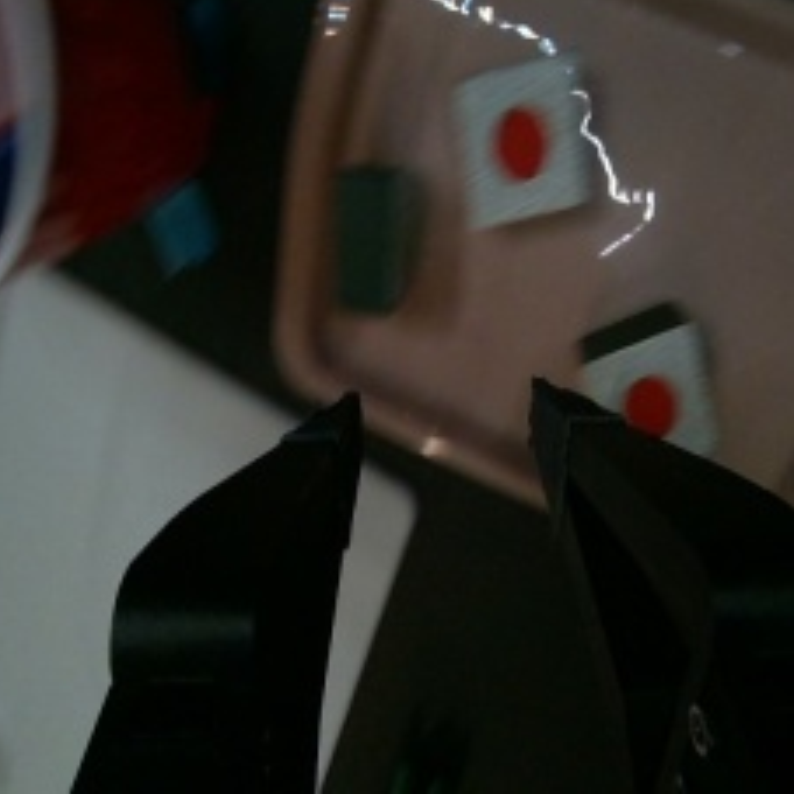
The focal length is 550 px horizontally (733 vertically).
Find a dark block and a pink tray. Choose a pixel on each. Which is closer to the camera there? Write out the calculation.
Dark block: at (383, 232), depth ~ 22.9 cm
Pink tray: at (711, 113), depth ~ 20.2 cm
Comparison: 20.2 < 22.9
Answer: pink tray
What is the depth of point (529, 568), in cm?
25.4
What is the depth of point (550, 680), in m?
0.26
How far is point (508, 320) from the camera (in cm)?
23.5
